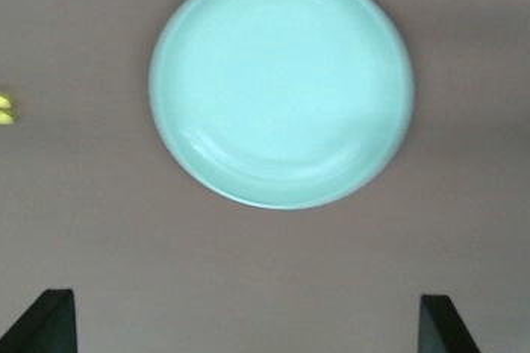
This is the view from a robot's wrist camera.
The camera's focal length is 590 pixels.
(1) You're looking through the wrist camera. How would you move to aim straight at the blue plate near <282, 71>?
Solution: Move 0.6 cm right and 4.1 cm up to align with the blue plate near <282, 71>.
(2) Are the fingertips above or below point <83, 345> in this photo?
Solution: The fingertips appear above point <83, 345> in the photo.
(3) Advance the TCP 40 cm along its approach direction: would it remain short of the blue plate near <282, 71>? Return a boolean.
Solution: false
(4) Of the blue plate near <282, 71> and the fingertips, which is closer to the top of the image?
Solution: The blue plate near <282, 71> is closer to the top edge than the fingertips.
